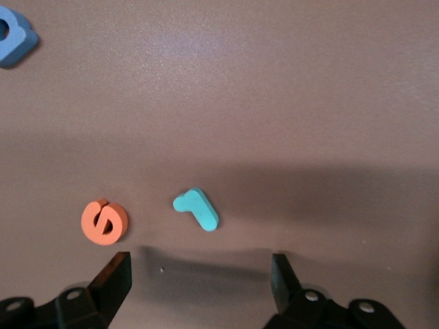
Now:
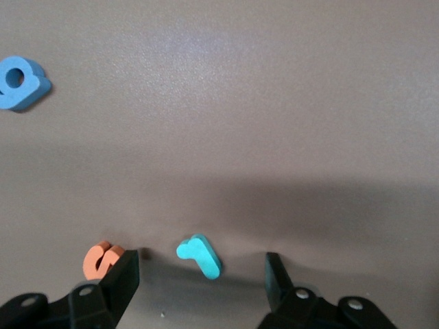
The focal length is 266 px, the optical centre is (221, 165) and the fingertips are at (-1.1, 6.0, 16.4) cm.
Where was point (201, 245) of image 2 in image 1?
[197, 197]
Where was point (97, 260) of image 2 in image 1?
[95, 217]
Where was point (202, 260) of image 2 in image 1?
[199, 212]
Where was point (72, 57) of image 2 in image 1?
[59, 7]
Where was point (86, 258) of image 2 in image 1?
[83, 215]
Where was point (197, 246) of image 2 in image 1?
[194, 198]
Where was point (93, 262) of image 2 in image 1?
[91, 219]
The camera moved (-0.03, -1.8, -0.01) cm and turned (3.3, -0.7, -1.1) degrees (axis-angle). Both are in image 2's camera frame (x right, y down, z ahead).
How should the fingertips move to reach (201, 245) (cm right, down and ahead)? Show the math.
In image 1: (197, 197)
Lens distortion: small
With the camera's turn undone = (197, 197) rotated by (-3.3, 0.7, 1.1) degrees = (199, 212)
Parallax in y = 212 - 245 = -33 px
Pixels from centre = 212 - 165 = 47 px
Depth = (focal length · move down - pixels from centre · move ahead) / parallax = (266 · (-1.8) - 47 · (-0.01)) / (-33) = (-478.8 - (-0.47)) / (-33) = -478.33 / (-33) = 14.5 cm
Right of the camera = (x - centre x) · depth / focal length = (201 - 221) · 14.5 / 266 = -1.1 cm
Down from the camera = (y - centre y) · depth / focal length = (245 - 165) · 14.5 / 266 = 4.4 cm
From the fingertips = (right, down, depth) - fingertips = (-1.1, 4.4, 14.5) - (-1.1, 6.0, 16.4) = (0.0, -1.6, -1.9) cm
Between the fingers? no
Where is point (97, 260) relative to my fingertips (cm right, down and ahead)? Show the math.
In image 1: (95, 217)
Lens distortion: small
With the camera's turn undone = (95, 217) rotated by (-3.3, 0.7, 1.1) degrees = (96, 230)
Parallax in y = 230 - 260 = -30 px
Pixels from centre = 230 - 165 = 65 px
Depth = (focal length · move down - pixels from centre · move ahead) / parallax = (266 · (-1.8) - 65 · (-0.01)) / (-30) = (-478.8 - (-0.65)) / (-30) = -478.15 / (-30) = 15.9 cm
Right of the camera = (x - centre x) · depth / focal length = (97 - 221) · 15.9 / 266 = -7.4 cm
Down from the camera = (y - centre y) · depth / focal length = (260 - 165) · 15.9 / 266 = 5.7 cm
From the fingertips = (right, down, depth) - fingertips = (-7.4, 5.7, 15.9) - (-1.1, 6.0, 16.4) = (-6.3, -0.3, -0.5) cm
Between the fingers? no
